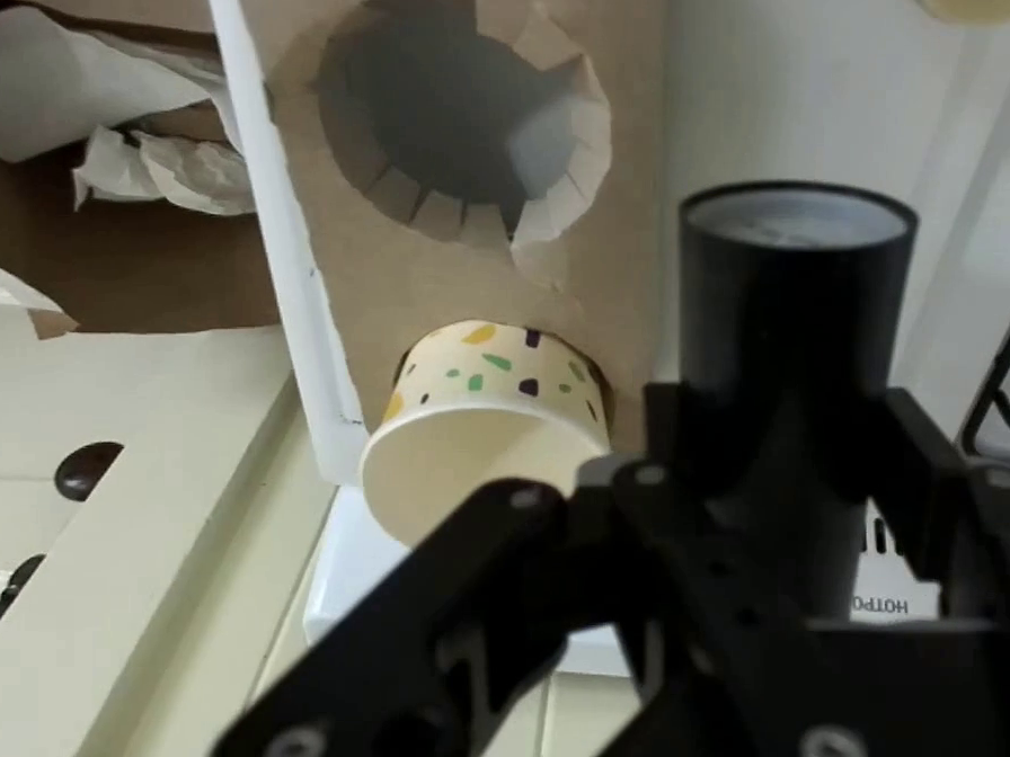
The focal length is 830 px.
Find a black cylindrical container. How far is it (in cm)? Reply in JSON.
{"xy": [793, 246], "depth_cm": 13.0}
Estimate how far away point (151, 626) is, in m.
0.48
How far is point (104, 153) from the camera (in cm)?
54.4
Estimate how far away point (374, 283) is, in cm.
26.9
